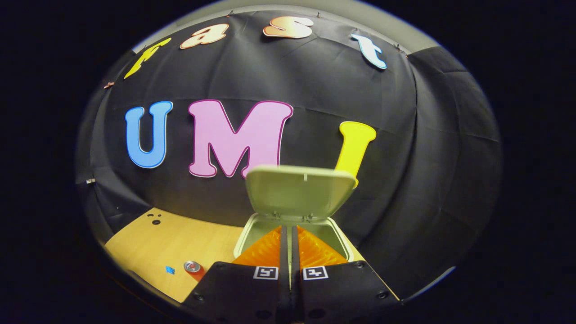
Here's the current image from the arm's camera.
Q1. What is the distance between the camera and the lid located at (300, 191) in cm? Leave out the unit.
A1. 23.0

Q2. please estimate depth for pixel (173, 125)
In cm, please. Leave out the unit.
A2. 37.6

Q3. Give me the depth of pixel (181, 172). In cm, please. Leave out the unit.
A3. 44.7

